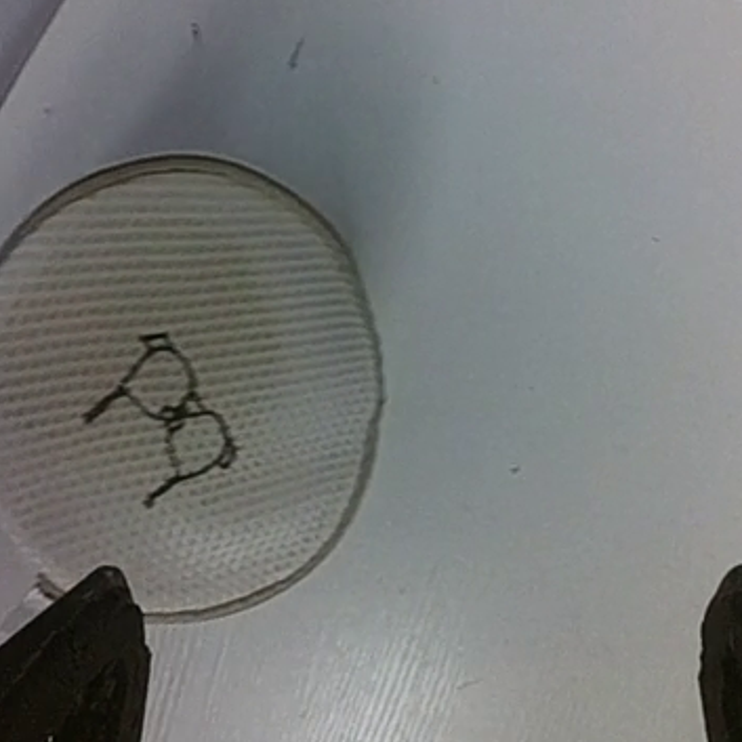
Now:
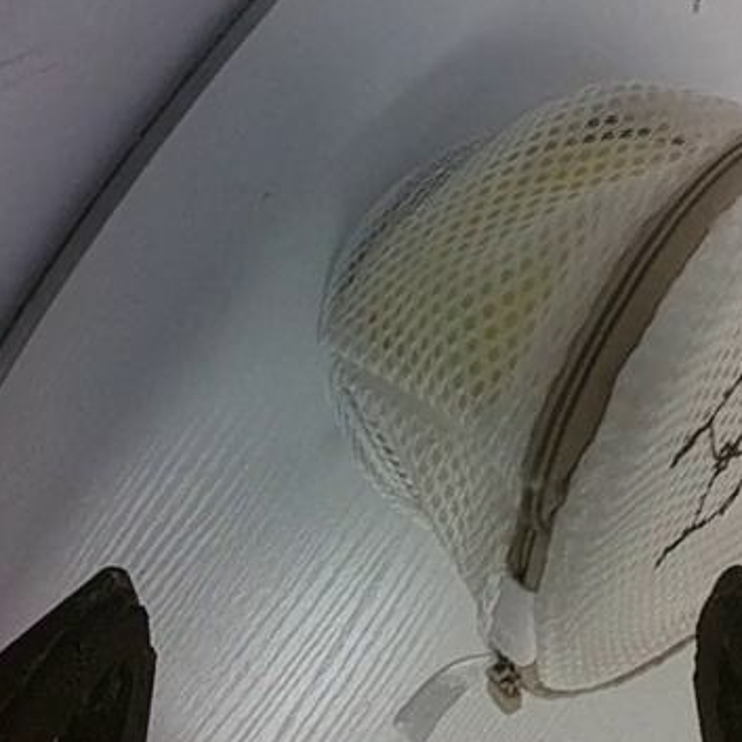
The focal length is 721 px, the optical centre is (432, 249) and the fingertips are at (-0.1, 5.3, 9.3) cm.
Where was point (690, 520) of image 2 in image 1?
[167, 471]
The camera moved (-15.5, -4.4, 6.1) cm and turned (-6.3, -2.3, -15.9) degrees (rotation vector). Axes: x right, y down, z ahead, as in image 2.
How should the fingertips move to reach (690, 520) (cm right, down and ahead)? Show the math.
In image 1: (167, 471)
Lens distortion: too large to triangulate
Depth: about 16.4 cm
Right of the camera: about 6.5 cm
Down from the camera: about 6.8 cm
Offset = (right, down, depth) - fingertips = (6.5, 6.8, 16.4) - (-0.1, 5.3, 9.3) = (6.6, 1.5, 7.1) cm
Between the fingers? no
